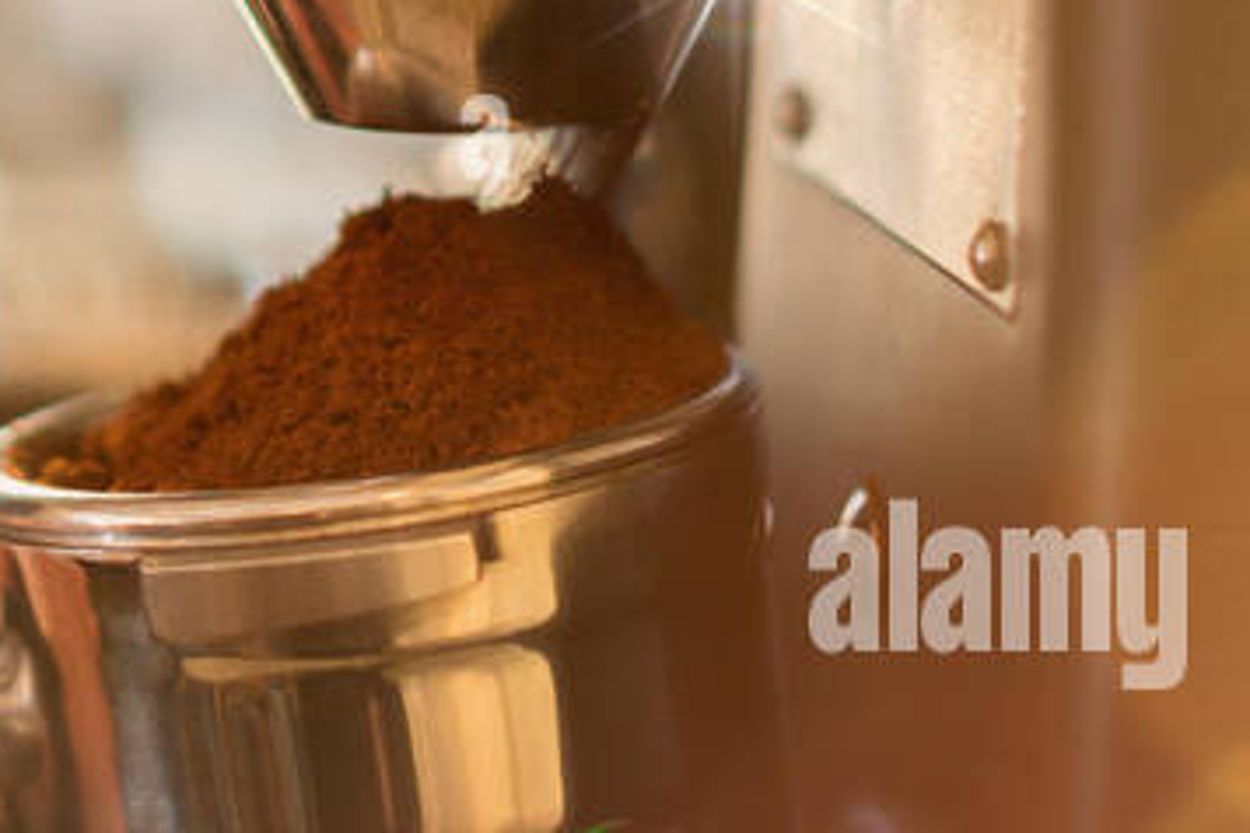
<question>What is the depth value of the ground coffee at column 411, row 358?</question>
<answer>44.6 cm</answer>
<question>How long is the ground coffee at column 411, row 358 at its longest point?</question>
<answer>5.5 cm</answer>
